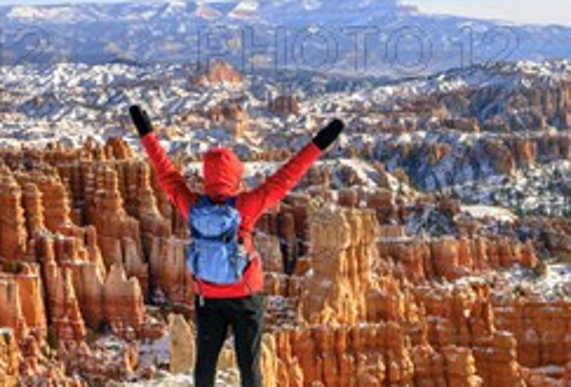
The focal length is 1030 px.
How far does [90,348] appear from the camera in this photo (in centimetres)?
4043

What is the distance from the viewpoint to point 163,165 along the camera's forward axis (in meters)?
8.73

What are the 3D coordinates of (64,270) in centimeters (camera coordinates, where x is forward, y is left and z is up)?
(4478, 905, -317)

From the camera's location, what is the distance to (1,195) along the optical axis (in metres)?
47.5

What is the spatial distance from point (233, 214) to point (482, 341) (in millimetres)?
22459

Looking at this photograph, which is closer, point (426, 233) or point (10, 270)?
point (10, 270)

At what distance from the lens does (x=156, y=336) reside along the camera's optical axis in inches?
1693

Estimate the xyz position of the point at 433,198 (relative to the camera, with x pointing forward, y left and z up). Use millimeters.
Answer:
(73675, -10708, -367)

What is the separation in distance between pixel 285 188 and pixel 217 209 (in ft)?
1.87

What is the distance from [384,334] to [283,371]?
12.9ft

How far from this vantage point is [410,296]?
115 feet

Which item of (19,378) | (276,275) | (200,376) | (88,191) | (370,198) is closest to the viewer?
(200,376)

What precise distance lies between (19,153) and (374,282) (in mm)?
33775

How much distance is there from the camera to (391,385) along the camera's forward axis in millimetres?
26872

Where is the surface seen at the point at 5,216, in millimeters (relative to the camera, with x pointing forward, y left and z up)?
(47366, 12103, -958)

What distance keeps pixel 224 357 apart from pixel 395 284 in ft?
56.7

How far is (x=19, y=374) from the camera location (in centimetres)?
3540

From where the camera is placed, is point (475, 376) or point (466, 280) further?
point (466, 280)

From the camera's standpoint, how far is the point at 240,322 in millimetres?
8605

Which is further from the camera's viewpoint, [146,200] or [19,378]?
[146,200]

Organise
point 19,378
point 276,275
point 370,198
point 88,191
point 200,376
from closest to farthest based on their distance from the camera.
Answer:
point 200,376 → point 19,378 → point 276,275 → point 88,191 → point 370,198

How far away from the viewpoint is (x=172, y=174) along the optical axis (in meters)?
8.74

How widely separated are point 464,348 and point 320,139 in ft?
68.6
